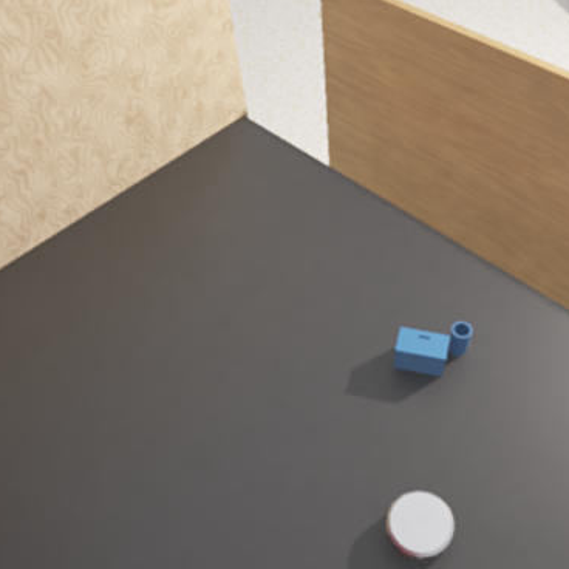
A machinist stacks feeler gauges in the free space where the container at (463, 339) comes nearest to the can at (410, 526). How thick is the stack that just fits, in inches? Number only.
9.5
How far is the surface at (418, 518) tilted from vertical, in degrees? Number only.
90
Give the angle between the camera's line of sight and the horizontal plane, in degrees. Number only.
50
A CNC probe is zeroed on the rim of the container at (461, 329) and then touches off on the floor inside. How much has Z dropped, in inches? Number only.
1.9
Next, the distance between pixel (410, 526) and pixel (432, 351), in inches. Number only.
10.3
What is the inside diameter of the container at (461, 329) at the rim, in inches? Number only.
1.0
